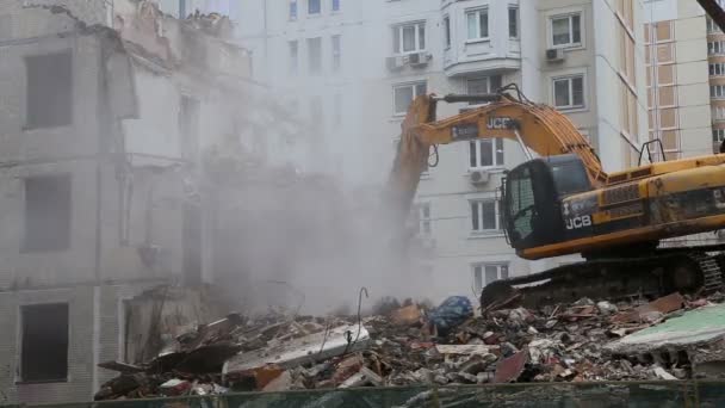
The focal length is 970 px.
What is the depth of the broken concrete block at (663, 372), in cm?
1020.3
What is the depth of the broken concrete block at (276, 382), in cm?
1175.0
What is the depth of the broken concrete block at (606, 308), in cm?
1367.2
